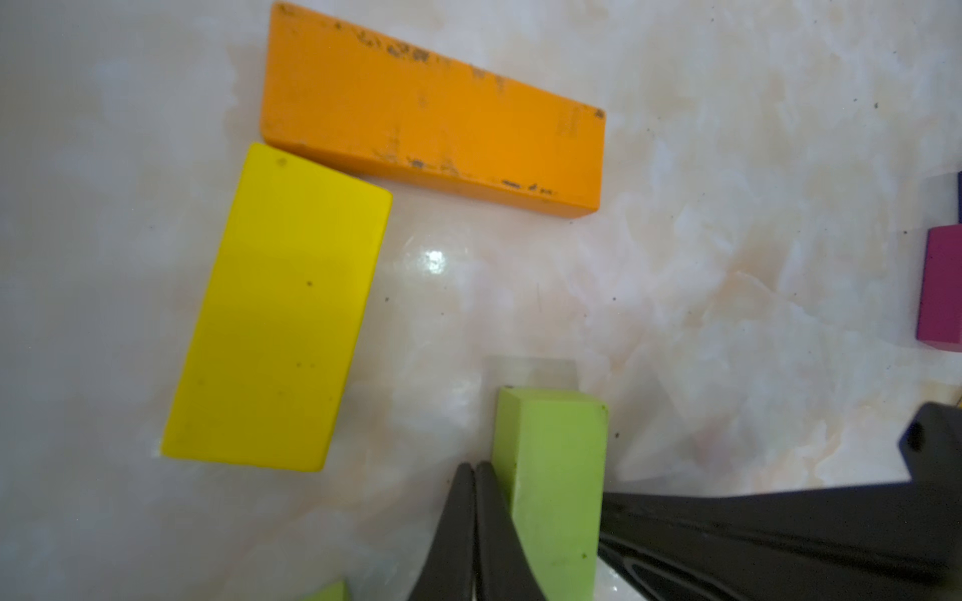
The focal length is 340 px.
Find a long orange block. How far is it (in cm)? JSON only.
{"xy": [431, 109], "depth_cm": 8.1}
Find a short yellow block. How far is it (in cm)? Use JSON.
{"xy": [276, 312], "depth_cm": 6.9}
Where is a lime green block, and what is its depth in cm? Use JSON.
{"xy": [552, 469], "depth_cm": 8.6}
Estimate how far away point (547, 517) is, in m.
0.09
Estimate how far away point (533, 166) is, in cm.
8.9
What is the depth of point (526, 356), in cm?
10.4
